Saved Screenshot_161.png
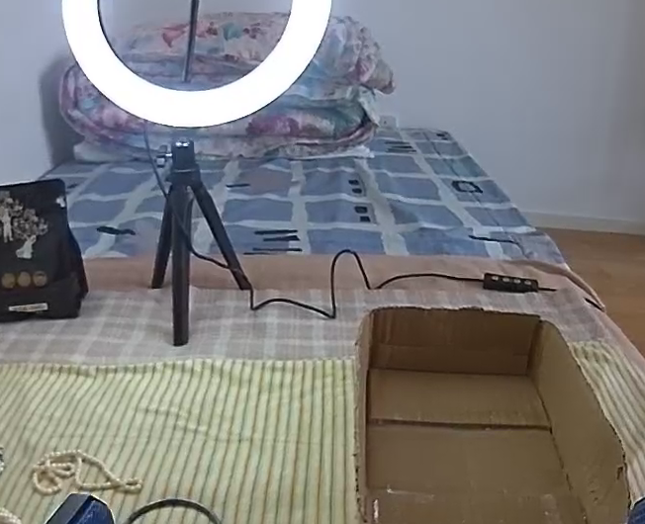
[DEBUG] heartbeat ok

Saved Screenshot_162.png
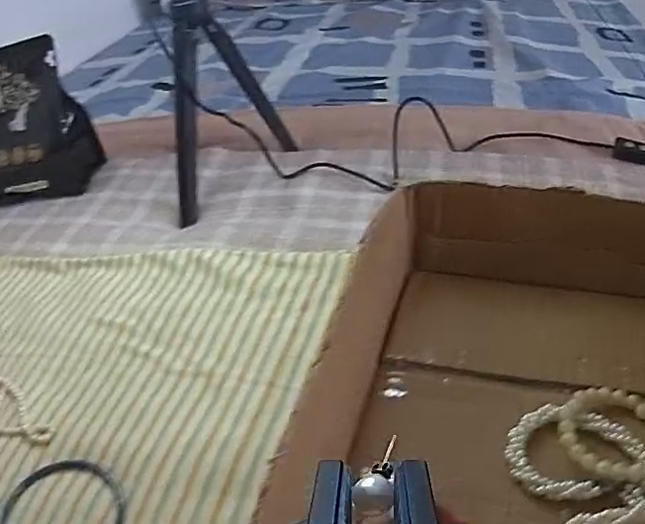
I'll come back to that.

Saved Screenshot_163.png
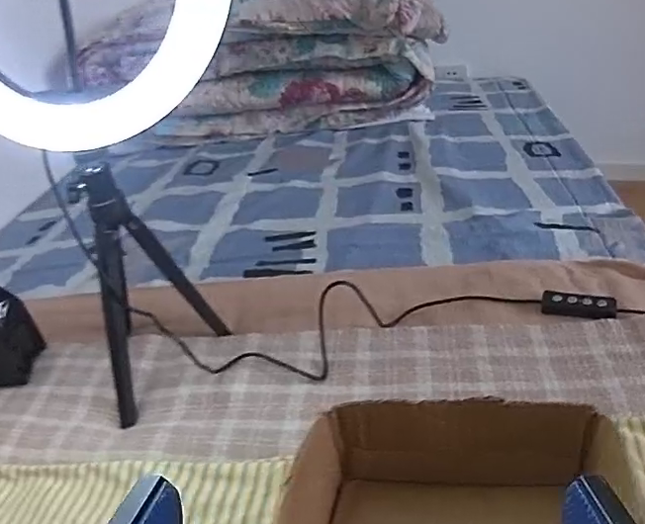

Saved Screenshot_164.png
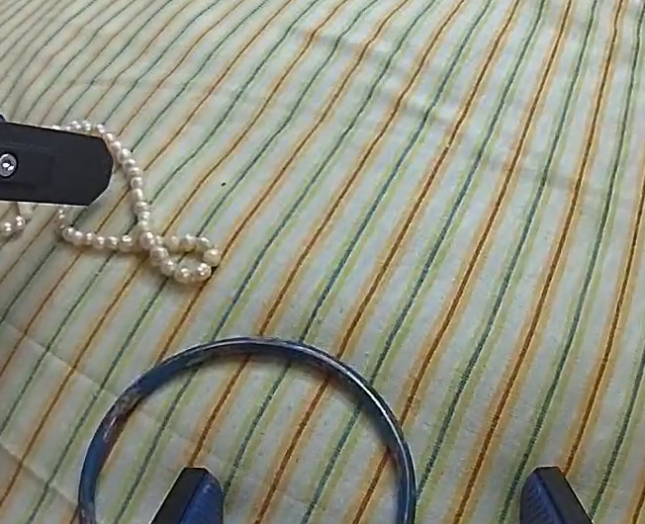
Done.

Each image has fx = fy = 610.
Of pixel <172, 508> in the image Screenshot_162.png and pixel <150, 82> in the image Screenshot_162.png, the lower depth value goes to pixel <172, 508> in the image Screenshot_162.png.
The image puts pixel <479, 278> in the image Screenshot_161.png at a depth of thirty inches.
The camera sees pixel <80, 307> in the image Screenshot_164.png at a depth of six inches.
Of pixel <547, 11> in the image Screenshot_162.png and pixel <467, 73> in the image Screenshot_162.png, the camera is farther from pixel <547, 11> in the image Screenshot_162.png.
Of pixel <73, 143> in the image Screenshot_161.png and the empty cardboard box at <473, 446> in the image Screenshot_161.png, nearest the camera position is the empty cardboard box at <473, 446> in the image Screenshot_161.png.
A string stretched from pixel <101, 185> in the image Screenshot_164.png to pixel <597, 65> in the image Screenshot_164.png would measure six inches.
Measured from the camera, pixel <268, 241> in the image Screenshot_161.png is thirty-five inches away.
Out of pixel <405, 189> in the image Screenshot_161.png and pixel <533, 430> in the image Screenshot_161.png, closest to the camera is pixel <533, 430> in the image Screenshot_161.png.
